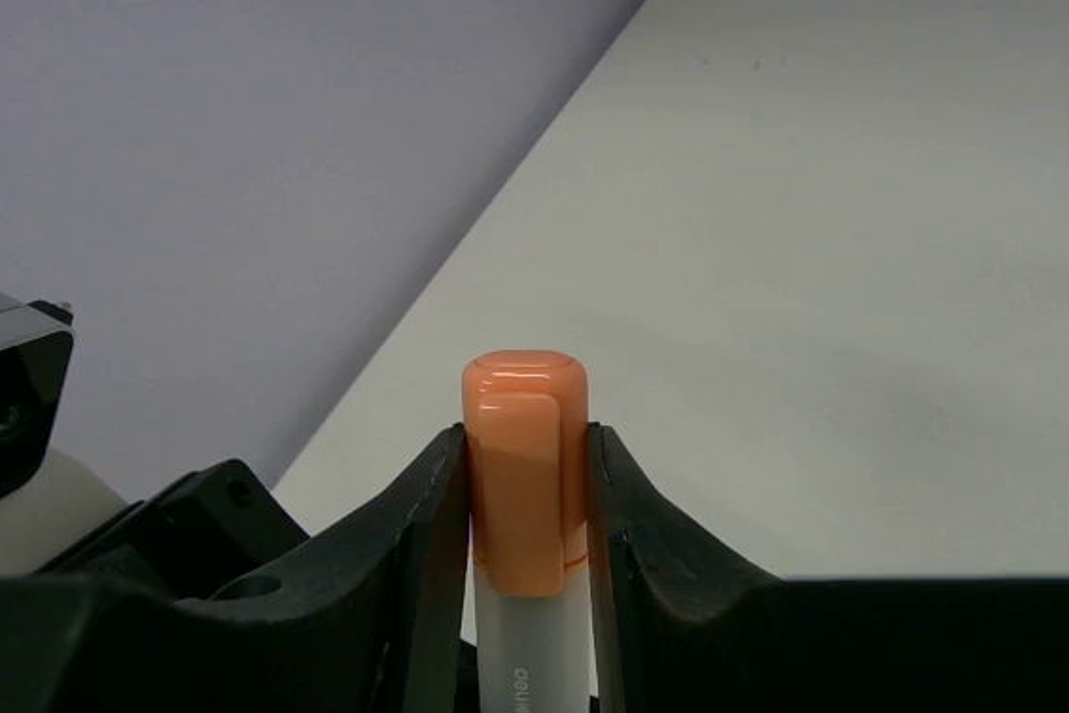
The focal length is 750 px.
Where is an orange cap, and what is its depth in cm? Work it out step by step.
Position in the image: (525, 394)
Opposite edges: (524, 350), (524, 594)
Size in pixels = 594 - 350 = 244 px
True size ~ 4.8 cm
Distance from the camera = focal length * true size / size in pixels = 750 * 4.8 / 244 = 14.8 cm
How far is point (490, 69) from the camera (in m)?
0.603
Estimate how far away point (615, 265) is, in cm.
48.6
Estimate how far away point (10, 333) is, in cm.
13.6
